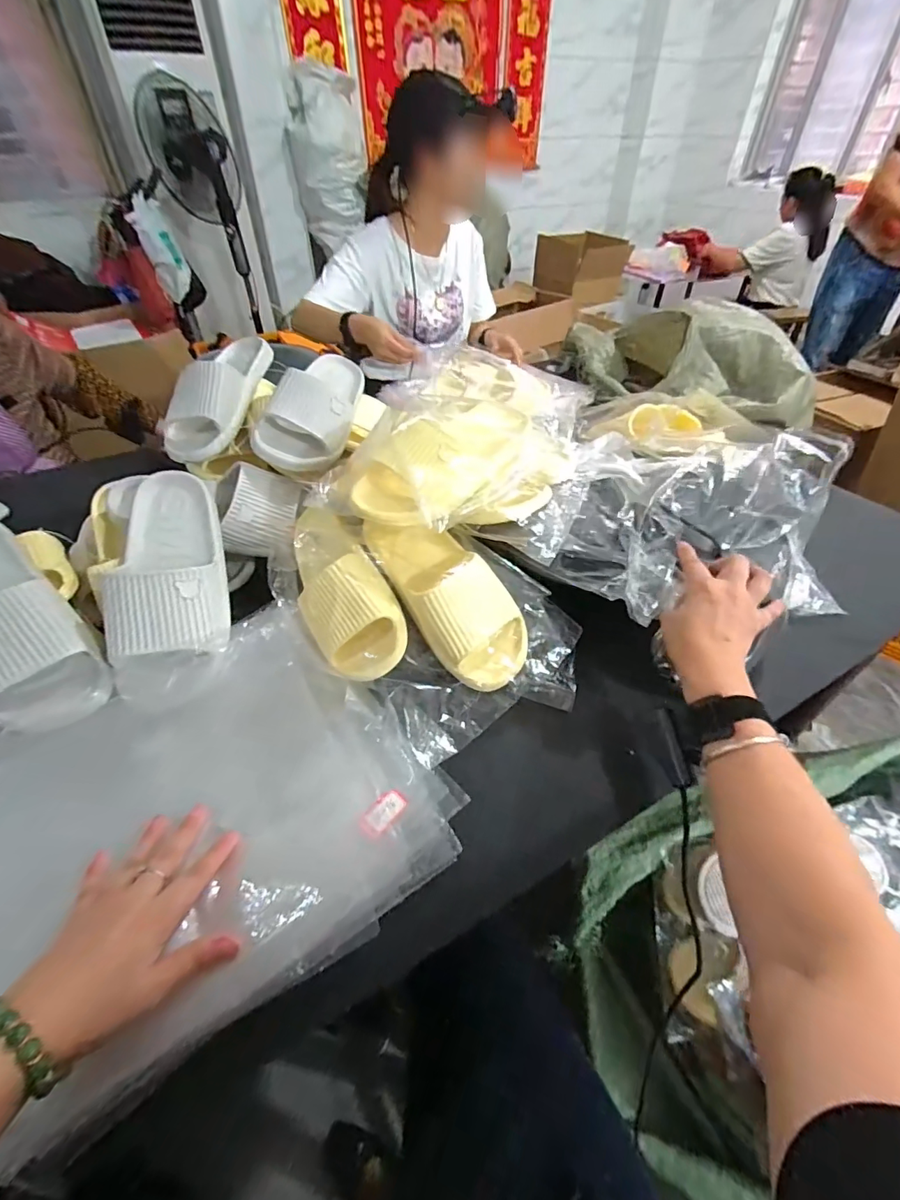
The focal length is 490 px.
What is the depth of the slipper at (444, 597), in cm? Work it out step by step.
Opposite edges: (382, 525), (490, 692)
Real span across the view ≈ 21.7 cm
Span in pixels = √((490 - 382)² + (692 - 525)²) = 199 px
Distance from the camera = focal length · real span / span in pixels = 490 · 21.7 / 199 = 53.4 cm
